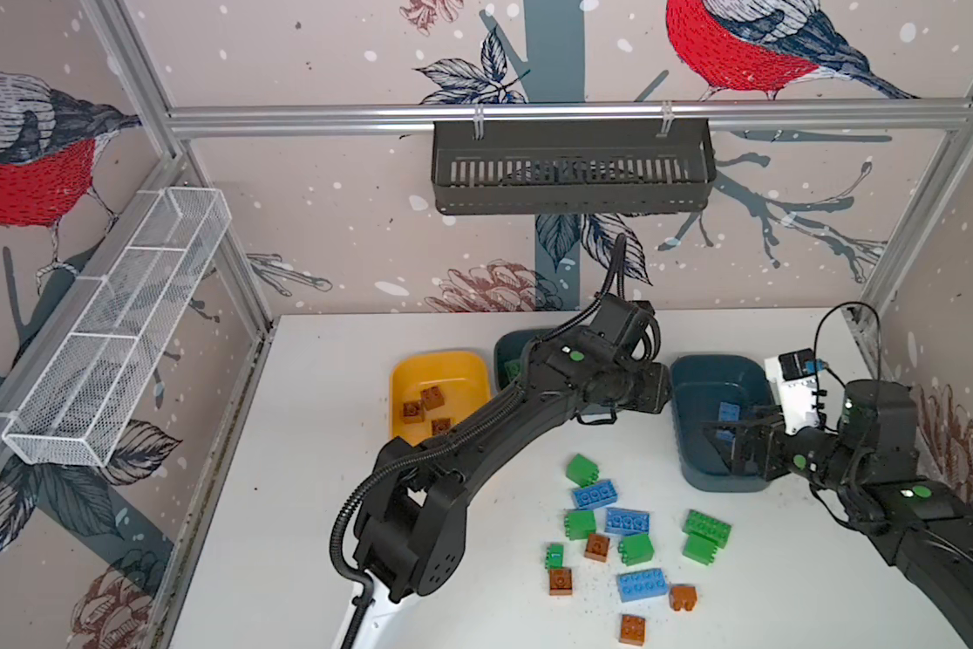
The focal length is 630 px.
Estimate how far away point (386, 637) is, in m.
0.62
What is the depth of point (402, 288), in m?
1.25
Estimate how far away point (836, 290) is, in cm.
124.5
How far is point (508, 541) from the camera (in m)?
0.95
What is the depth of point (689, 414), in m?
1.09
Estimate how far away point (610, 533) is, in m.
0.95
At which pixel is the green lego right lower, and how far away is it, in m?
(697, 547), 0.932 m
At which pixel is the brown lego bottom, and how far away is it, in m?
(633, 629), 0.839 m
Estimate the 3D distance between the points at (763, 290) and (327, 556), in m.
1.02
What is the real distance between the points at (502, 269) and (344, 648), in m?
0.78
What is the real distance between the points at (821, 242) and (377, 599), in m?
1.01
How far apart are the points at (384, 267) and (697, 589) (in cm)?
79.1
